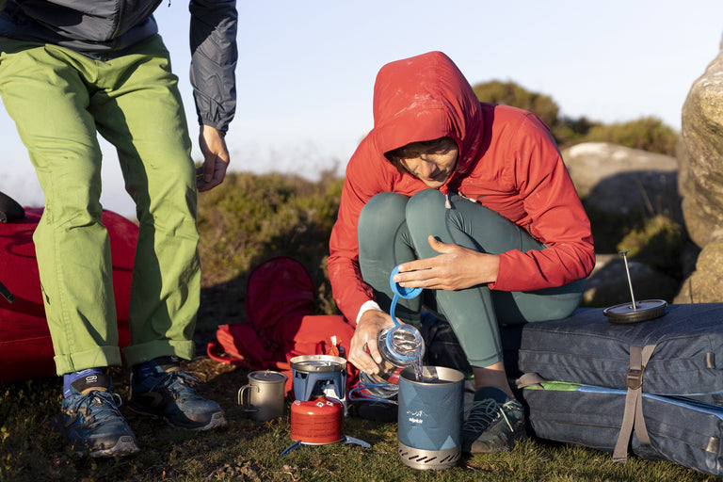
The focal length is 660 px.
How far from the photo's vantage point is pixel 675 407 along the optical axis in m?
2.24

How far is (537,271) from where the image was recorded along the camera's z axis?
2518mm

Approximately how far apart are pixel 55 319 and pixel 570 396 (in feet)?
6.34

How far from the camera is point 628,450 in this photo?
2398mm

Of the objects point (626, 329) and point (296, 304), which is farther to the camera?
point (296, 304)

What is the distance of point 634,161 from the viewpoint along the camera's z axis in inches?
363

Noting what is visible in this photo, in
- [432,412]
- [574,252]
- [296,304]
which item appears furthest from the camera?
[296,304]

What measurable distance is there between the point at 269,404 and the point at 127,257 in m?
1.18

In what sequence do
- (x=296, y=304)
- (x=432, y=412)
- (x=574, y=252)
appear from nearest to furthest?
(x=432, y=412), (x=574, y=252), (x=296, y=304)

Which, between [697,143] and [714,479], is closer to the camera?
[714,479]

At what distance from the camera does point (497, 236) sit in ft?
9.10

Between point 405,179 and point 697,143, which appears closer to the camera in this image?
point 405,179

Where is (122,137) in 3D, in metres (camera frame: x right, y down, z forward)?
(-1.02, -0.44, 2.80)

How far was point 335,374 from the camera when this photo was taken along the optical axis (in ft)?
8.57

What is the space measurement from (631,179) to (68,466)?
310 inches

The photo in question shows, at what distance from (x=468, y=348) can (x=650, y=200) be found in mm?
6052

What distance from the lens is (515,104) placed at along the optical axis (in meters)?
12.7

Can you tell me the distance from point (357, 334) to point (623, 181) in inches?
270

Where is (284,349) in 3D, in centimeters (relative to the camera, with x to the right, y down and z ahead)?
(-41, 58, 347)

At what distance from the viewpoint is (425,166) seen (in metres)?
2.59

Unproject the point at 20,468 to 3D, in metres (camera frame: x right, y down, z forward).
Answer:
(-1.07, 0.71, 2.06)

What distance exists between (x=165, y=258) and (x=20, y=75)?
0.89 m

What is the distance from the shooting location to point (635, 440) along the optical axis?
92.4 inches
